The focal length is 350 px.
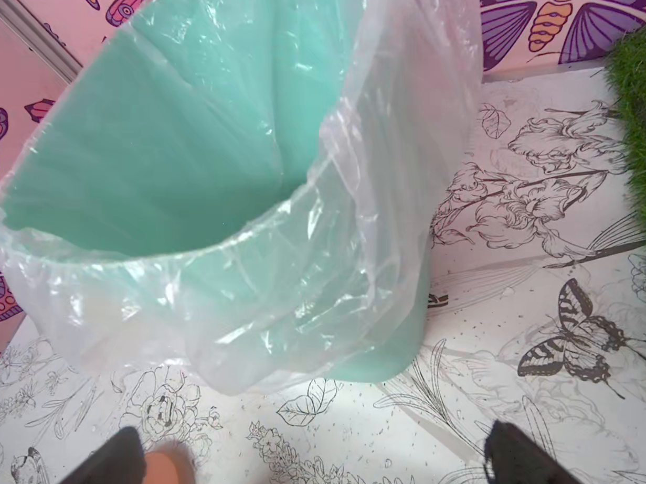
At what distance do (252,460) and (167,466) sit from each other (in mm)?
86

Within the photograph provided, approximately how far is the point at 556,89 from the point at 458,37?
1.103 feet

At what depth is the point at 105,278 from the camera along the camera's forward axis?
12.6 centimetres

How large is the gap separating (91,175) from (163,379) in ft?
0.886

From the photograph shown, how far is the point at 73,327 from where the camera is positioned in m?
0.143

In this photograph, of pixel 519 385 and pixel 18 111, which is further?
pixel 18 111

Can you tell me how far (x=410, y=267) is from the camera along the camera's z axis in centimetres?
13.8

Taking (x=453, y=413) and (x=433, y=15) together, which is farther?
(x=453, y=413)

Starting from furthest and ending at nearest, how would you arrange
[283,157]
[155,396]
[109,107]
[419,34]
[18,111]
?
[18,111] → [155,396] → [283,157] → [109,107] → [419,34]

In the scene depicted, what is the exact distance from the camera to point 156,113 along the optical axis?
0.274 metres

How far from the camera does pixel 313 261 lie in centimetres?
12.0

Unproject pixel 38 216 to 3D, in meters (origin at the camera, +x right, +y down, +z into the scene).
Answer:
(-0.159, -0.013, 0.194)

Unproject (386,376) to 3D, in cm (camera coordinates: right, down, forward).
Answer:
(5.6, 11.1, 31.5)

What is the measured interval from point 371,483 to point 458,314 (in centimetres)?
15.4

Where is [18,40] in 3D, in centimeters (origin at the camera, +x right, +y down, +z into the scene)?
(-53.8, -33.1, 61.3)

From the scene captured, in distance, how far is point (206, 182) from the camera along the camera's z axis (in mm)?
320

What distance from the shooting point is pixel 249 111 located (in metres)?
0.308

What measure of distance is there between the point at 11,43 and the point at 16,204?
2.092ft

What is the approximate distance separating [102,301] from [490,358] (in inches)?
11.42

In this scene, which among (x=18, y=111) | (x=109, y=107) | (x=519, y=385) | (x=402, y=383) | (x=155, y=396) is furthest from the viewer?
(x=18, y=111)

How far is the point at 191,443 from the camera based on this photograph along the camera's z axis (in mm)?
361

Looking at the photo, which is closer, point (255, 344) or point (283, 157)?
point (255, 344)

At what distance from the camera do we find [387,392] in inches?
12.51
